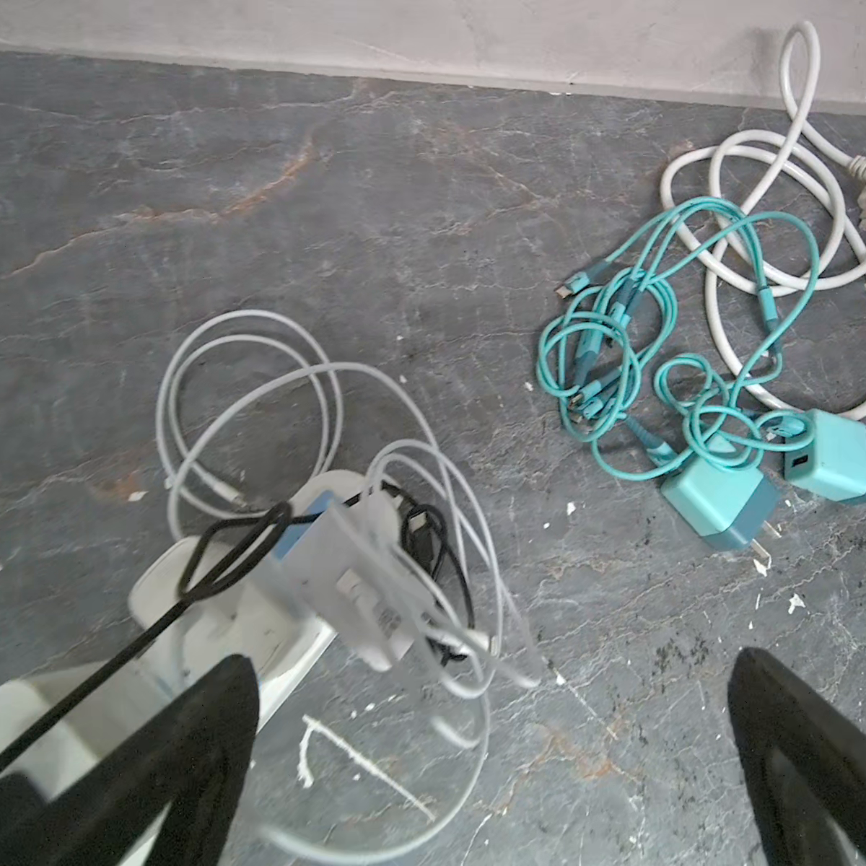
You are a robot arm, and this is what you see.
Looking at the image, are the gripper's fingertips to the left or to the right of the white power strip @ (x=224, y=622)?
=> right
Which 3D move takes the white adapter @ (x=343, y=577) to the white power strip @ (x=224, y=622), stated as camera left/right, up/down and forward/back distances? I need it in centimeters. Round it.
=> left: 3 / down: 1 / back: 2
